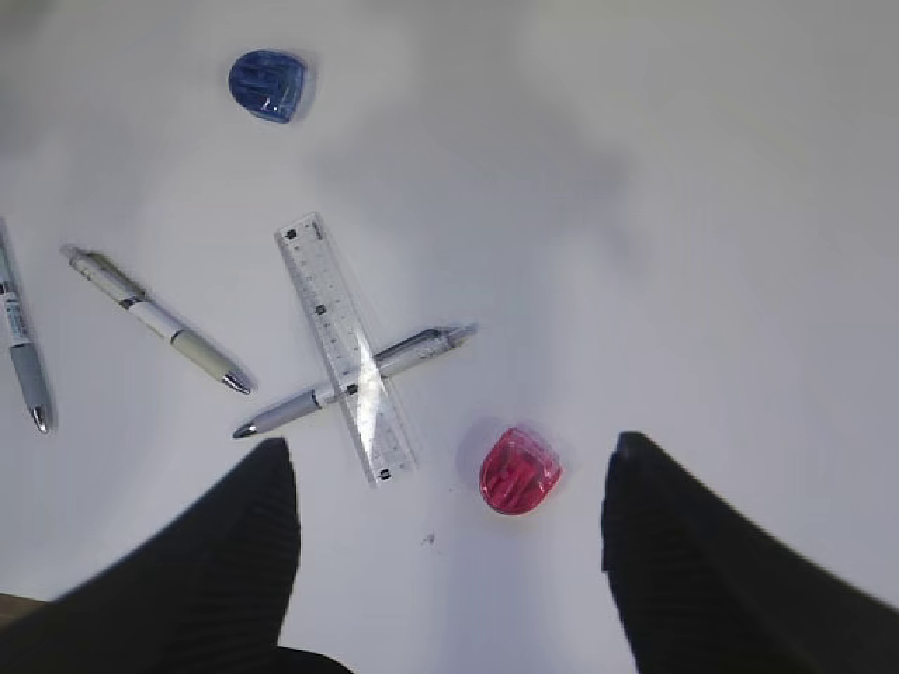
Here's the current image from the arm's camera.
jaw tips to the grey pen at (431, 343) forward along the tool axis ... 9.4 inches
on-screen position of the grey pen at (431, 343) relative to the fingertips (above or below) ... above
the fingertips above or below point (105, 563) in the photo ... above
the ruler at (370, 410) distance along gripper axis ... 9.2 inches
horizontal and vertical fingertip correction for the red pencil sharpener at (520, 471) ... 1.7 inches to the right and 6.1 inches down
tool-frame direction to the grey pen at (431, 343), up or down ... down
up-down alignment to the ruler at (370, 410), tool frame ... 5.5 inches down
